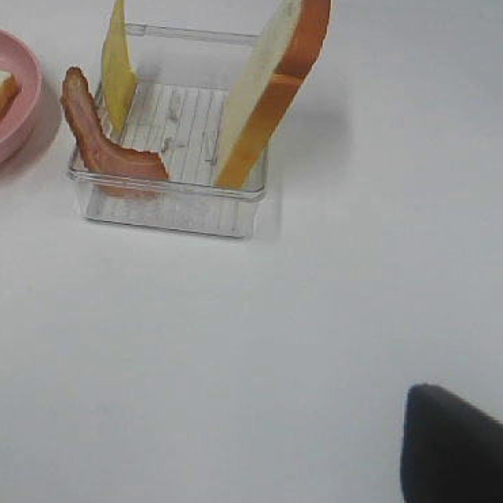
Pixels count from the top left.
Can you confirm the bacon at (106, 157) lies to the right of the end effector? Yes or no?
No.
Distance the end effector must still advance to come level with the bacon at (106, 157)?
14.2 in forward.
